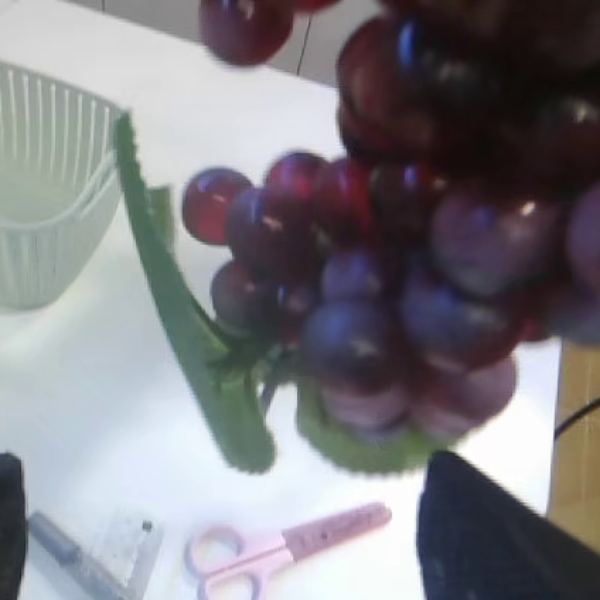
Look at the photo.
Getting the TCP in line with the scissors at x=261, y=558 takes 2.4 centimetres to the right and 18.8 centimetres down.
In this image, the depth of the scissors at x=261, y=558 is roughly 38.3 centimetres.
